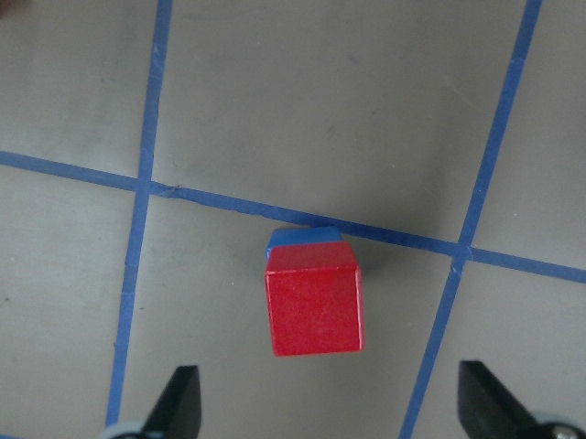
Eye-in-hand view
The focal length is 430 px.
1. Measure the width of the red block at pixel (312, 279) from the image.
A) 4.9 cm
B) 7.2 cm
A) 4.9 cm
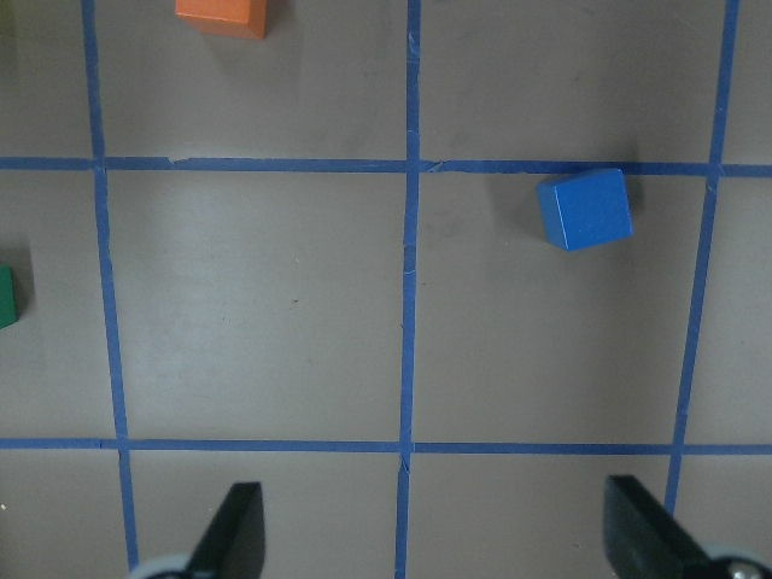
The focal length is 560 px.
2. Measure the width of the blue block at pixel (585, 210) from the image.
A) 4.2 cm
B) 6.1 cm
B) 6.1 cm
